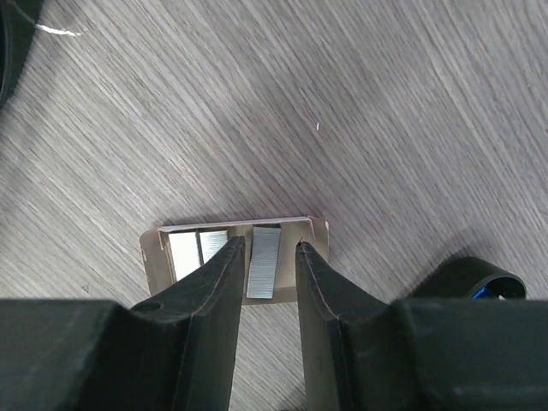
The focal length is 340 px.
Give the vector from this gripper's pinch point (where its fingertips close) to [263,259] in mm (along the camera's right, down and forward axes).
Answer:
(-3, 7, 5)

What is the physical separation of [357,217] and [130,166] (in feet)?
0.339

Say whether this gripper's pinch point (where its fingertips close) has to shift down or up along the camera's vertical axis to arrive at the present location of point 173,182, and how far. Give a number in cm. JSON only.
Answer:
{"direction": "up", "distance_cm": 2.8}

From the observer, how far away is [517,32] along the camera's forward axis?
5.24 inches

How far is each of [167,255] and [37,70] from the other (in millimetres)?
91

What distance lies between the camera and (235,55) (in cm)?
13.2

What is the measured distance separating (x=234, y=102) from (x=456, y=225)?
0.118 metres

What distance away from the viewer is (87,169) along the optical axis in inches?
5.64

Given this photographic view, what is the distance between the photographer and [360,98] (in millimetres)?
139

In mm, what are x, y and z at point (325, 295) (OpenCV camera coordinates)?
(12, 22, 83)

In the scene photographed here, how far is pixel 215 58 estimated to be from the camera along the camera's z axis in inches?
5.19

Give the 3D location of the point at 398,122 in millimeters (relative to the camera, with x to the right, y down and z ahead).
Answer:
(53, -35, 143)

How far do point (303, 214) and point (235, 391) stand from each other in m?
0.110

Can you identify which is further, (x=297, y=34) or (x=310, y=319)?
(x=297, y=34)

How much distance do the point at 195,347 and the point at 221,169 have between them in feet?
0.313

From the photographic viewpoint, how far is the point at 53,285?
16.0 centimetres

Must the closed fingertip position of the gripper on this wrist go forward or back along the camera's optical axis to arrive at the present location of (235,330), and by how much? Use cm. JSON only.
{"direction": "back", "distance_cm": 3.0}

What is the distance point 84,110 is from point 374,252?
0.142 metres

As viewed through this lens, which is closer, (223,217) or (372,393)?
(372,393)

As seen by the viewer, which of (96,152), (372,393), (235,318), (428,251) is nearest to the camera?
(372,393)

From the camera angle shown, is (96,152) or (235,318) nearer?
(235,318)

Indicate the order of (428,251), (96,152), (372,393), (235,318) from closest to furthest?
(372,393), (235,318), (96,152), (428,251)

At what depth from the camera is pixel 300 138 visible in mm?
143

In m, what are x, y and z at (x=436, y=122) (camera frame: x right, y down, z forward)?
(0.069, -0.035, 0.143)

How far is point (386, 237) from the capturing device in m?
0.159

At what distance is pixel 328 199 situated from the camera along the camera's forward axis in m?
0.152

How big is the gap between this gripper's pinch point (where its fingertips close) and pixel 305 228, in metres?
0.018
